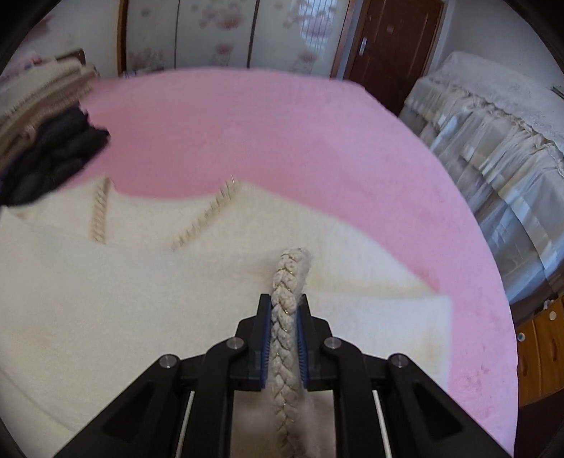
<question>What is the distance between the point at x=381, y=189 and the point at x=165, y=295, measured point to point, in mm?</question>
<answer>Close to 302 millimetres.</answer>
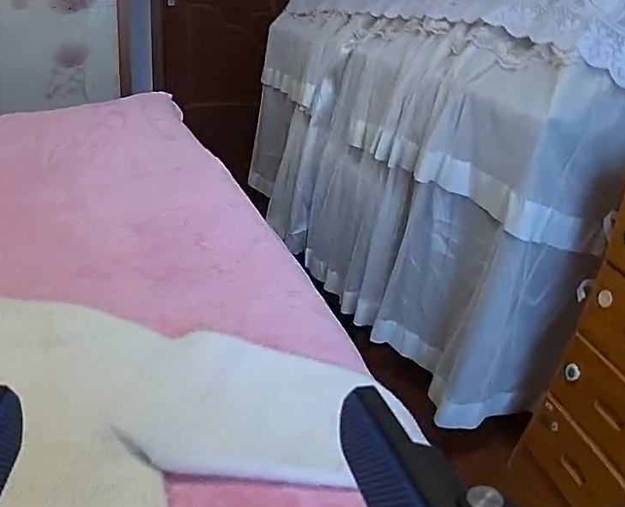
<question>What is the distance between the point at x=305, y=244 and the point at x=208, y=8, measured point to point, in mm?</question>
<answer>Close to 1814 millimetres.</answer>
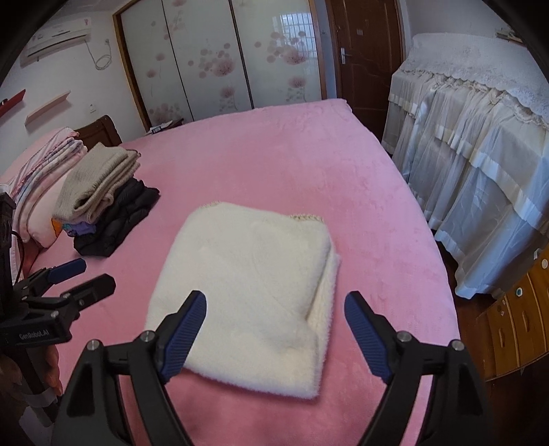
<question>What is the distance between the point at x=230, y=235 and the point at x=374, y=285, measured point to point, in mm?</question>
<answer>Close to 252 millimetres.</answer>
